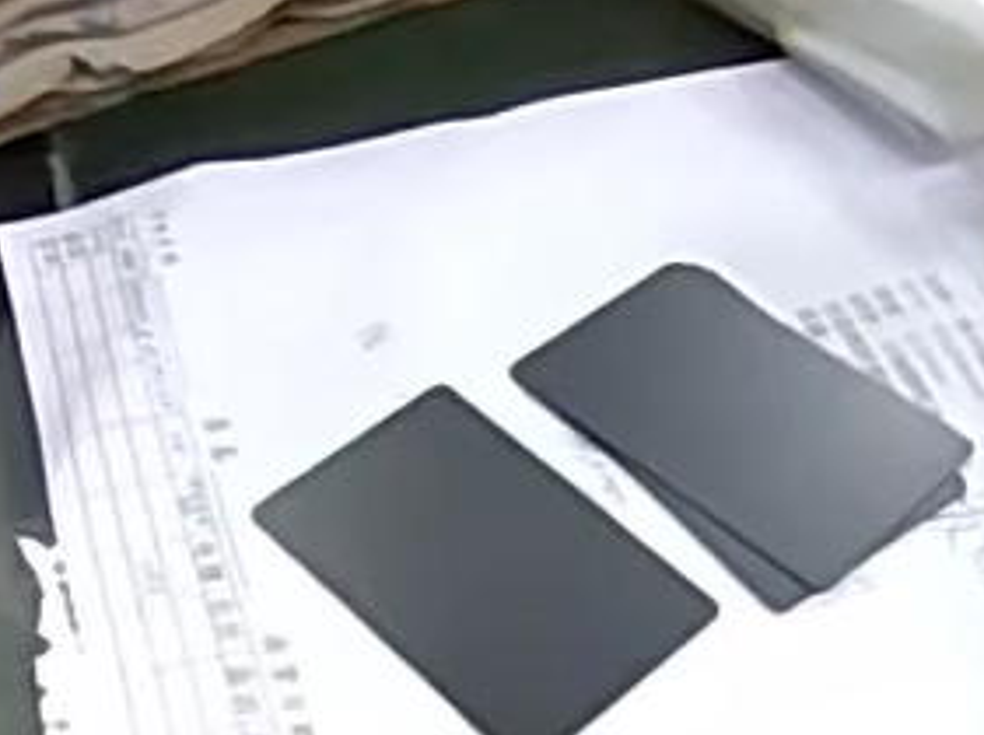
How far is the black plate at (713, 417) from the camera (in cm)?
42.9
